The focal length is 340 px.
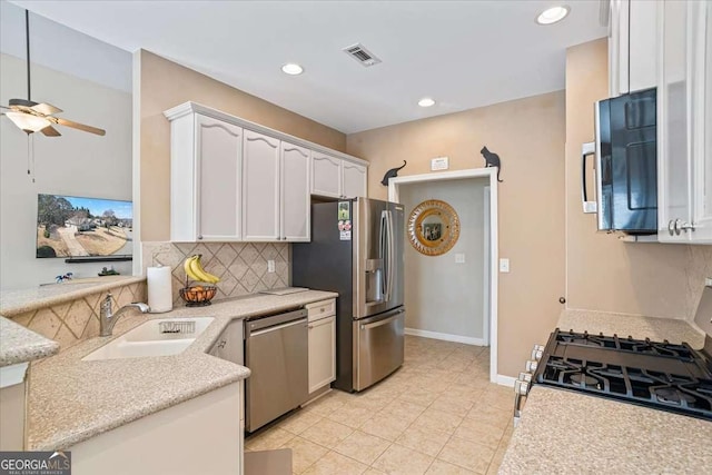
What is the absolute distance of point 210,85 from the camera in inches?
112

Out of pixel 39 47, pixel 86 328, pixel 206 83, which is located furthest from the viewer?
pixel 39 47

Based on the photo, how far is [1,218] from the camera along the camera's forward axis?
3.69m

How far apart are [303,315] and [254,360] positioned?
52 centimetres

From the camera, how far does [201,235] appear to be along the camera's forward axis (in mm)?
2467

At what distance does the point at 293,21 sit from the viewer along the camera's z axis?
2119mm

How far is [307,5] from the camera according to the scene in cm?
196

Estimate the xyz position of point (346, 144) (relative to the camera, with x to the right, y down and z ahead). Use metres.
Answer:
(-0.12, -1.21, 4.43)

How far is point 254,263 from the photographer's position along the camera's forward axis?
3.17m

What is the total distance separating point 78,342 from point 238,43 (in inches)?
80.3

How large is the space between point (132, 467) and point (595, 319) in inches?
91.2

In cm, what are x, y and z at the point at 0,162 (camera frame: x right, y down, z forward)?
(-381, -80, 368)

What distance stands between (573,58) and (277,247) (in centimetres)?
284

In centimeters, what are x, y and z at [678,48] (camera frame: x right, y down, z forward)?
(91, -53, 96)

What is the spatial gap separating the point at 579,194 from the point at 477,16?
1.29 metres

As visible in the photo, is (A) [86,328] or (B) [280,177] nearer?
(A) [86,328]

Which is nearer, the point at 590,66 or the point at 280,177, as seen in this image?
the point at 590,66

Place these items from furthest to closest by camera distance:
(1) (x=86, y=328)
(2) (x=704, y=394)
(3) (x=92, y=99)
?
1. (3) (x=92, y=99)
2. (1) (x=86, y=328)
3. (2) (x=704, y=394)

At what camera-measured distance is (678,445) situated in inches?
30.9

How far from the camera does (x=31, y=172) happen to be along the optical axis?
3.89 m

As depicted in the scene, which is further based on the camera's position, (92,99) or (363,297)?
(92,99)

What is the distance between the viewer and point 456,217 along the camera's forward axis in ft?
15.5

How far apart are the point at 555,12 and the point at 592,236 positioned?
4.52 feet
